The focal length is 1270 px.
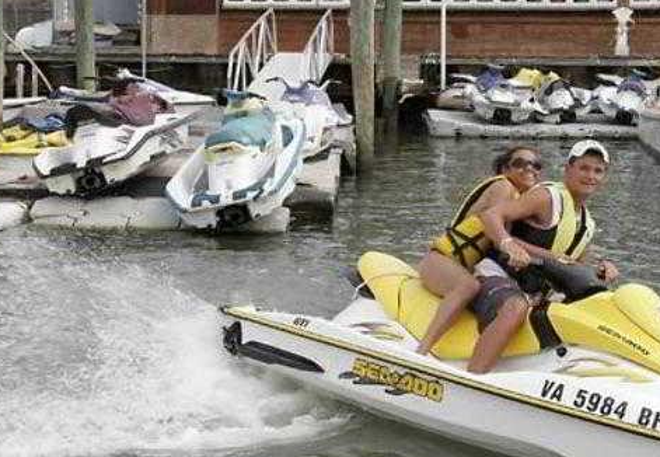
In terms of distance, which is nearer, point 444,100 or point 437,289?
point 437,289

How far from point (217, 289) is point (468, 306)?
4.46 m

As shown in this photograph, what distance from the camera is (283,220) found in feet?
48.1

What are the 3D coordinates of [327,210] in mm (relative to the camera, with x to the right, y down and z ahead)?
(-35, -219, 15929)

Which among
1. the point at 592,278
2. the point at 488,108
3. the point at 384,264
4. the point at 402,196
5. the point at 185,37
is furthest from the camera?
the point at 185,37

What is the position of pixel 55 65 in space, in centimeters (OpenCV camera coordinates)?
(-688, -409, 3189)

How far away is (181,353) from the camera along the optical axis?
892 centimetres

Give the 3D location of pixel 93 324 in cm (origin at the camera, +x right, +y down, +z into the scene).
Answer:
(-183, 74, 986)

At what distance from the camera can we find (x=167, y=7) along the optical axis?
113 feet

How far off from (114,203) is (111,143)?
0.86m

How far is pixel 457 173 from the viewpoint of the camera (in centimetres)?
2150

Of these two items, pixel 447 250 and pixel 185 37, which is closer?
pixel 447 250

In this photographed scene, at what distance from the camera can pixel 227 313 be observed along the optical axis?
871 cm

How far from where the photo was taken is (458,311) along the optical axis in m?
7.54

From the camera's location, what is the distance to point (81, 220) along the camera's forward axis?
14678 millimetres

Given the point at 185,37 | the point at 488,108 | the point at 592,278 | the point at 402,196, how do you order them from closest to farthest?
the point at 592,278
the point at 402,196
the point at 488,108
the point at 185,37

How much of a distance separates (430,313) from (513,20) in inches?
1045

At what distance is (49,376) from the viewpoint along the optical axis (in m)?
8.41

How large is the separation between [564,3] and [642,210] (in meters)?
17.1

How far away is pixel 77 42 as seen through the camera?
85.2 feet

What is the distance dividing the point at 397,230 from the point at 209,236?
249 centimetres

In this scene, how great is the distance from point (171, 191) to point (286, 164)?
142 cm

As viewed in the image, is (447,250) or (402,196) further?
(402,196)
